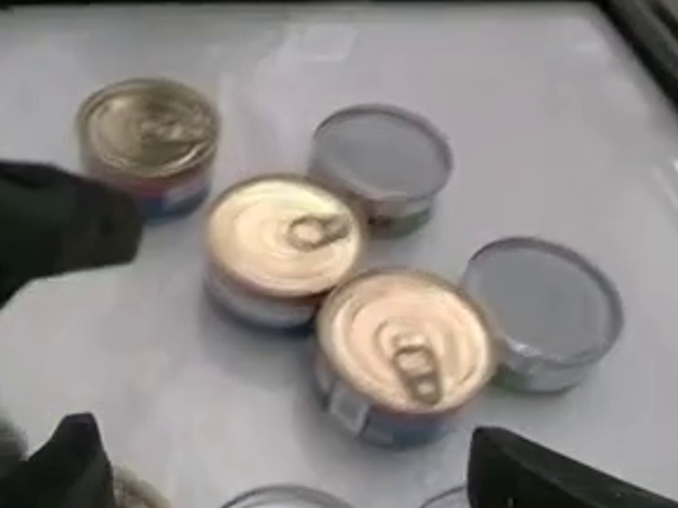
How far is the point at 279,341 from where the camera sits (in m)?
0.412

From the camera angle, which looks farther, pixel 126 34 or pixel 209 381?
pixel 126 34

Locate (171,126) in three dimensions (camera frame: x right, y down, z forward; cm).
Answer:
(-10.0, -7.5, 45.1)

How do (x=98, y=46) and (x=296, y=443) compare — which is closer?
(x=296, y=443)

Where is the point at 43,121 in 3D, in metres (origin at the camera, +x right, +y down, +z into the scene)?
(-0.197, -0.089, 0.495)

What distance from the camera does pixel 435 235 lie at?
1.606 ft

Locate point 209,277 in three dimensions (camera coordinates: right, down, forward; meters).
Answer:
(-0.070, 0.013, 0.402)

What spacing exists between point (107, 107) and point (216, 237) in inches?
4.73

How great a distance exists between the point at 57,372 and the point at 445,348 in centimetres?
19.4

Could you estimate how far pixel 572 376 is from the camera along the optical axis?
16.17 inches

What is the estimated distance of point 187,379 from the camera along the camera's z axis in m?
0.385

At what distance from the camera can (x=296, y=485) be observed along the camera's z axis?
325mm

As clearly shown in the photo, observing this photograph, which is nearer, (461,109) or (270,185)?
(270,185)

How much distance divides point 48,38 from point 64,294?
24.2 cm

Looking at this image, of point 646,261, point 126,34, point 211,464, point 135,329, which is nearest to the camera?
point 211,464

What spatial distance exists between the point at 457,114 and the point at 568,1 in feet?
0.686

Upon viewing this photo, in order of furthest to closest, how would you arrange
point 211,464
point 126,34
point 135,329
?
point 126,34 > point 135,329 > point 211,464

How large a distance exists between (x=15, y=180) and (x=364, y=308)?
23.0cm

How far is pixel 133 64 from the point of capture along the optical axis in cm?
55.2

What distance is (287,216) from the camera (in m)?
0.417

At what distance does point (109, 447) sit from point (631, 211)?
0.372m

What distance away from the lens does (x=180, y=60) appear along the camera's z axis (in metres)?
0.564

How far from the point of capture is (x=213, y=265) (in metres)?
0.391
